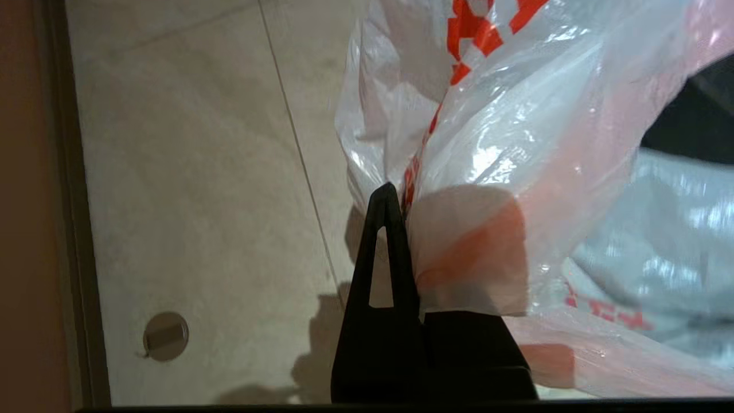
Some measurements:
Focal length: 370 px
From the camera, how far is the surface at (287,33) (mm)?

Close to 535 millimeters.

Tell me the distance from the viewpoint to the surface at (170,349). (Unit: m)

The surface at (170,349) sits about 0.453 meters away.

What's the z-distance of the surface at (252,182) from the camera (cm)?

Depth: 48.7 centimeters.

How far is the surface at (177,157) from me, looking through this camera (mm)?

The camera is 509 millimeters from the surface at (177,157).

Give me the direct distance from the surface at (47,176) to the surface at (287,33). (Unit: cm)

Roughly 36.5 centimeters in a straight line.

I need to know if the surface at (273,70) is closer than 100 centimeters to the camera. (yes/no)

Yes

